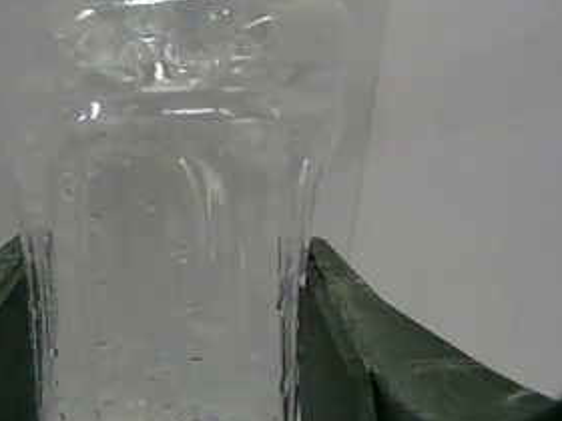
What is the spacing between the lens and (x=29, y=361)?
4.77 inches

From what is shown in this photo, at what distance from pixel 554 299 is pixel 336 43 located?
11.05 inches

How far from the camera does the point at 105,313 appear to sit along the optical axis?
0.16 m

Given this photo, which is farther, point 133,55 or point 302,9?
point 302,9

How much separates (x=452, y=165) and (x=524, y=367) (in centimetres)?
18.5

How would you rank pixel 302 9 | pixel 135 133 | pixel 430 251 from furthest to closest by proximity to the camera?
pixel 430 251 → pixel 302 9 → pixel 135 133

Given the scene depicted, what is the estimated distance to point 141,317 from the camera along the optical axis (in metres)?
0.16

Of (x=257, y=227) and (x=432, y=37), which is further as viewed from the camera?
(x=432, y=37)

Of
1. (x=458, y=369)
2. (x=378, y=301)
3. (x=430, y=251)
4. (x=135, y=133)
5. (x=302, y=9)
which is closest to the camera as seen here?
(x=458, y=369)

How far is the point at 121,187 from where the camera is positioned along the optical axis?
16.2 cm

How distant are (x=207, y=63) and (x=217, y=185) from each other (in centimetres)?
2.6

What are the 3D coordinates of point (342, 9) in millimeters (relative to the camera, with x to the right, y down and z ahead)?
(49, -164, 637)

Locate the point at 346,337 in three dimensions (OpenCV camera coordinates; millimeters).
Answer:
(8, 15, 96)

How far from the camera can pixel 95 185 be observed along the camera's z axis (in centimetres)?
16.1

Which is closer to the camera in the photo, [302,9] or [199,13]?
[199,13]

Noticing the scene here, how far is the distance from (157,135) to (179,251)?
0.081 feet

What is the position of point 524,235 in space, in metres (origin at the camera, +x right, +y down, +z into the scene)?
(0.203, 0.020, 0.686)

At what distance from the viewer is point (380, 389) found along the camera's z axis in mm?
79

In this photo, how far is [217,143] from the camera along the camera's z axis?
167mm

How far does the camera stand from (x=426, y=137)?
0.72m

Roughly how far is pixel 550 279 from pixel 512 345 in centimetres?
7.2

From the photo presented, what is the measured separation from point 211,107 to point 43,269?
55mm

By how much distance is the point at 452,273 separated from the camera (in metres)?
0.73
